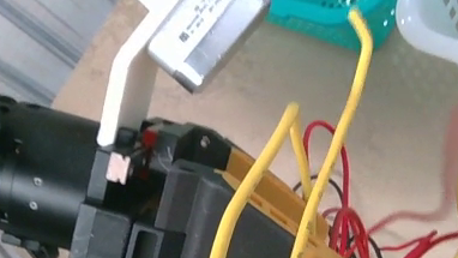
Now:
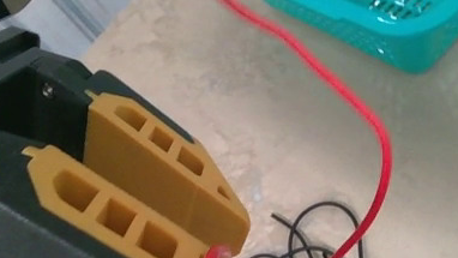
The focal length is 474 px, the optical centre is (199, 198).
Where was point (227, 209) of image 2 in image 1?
moved
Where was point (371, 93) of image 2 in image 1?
[332, 76]
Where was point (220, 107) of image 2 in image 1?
[197, 111]
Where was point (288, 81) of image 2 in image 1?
[256, 77]
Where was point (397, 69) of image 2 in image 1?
[352, 50]
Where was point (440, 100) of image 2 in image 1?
[395, 73]
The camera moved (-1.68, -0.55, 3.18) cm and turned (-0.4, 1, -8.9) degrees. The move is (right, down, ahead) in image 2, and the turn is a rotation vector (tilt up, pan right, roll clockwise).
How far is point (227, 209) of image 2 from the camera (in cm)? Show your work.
In image 1: it moved, so can't triangulate
Depth by eye ≈ 15.0 cm
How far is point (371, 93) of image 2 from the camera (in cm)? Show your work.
In image 1: (332, 76)
Lens distortion: small
Without the rotation = (332, 76) rotated by (0.4, -1, 8.9) degrees = (341, 94)
Parallax in x = 341 - 371 = -30 px
Pixels from centre = 341 - 199 = 142 px
Depth = (focal length × move right - pixels from centre × move ahead) / parallax = (474 × (-1.68) - 142 × 3.18) / (-30) = (-796.32 - 451.56) / (-30) = -1247.88 / (-30) = 41.6 cm
